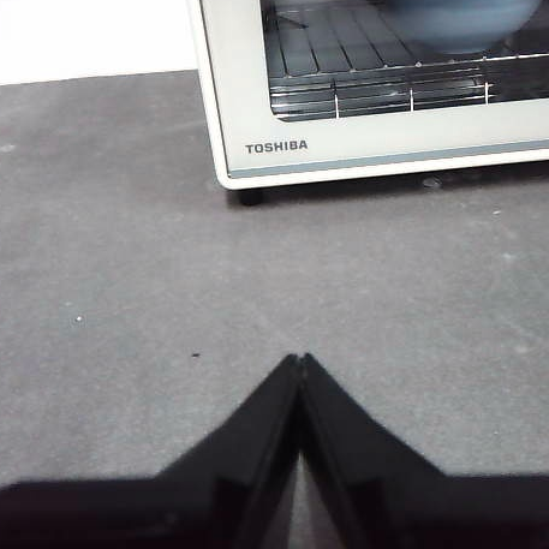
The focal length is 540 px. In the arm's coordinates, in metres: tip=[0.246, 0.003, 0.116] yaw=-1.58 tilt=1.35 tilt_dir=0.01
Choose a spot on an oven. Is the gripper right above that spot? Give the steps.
Oven: at (339, 75)
Where the gripper would land: below the picture
Gap right in the picture ≈ 0.025 m
Gap up in the picture ≈ 0.264 m
Picture right, in the arm's axes = (cos(yaw), sin(yaw)) = (cos(-1.58), sin(-1.58)) = (-0.009, -1.000)
Picture up, in the arm's axes = (-sin(yaw), cos(yaw)) = (1.000, -0.009)
Move = gap right × picture right + gap up × picture up = 0.025 × (-0.009, -1.000) + 0.264 × (1.000, -0.009) = (0.264, -0.027) m
New position = tip + move = (0.246, 0.003) + (0.264, -0.027) = (0.510, -0.024) m
Length of the move = √(0.264² + (-0.027)²) = 0.265 m
Lined up (within 0.02 m)? 0.265 ≥ 0.02, so no
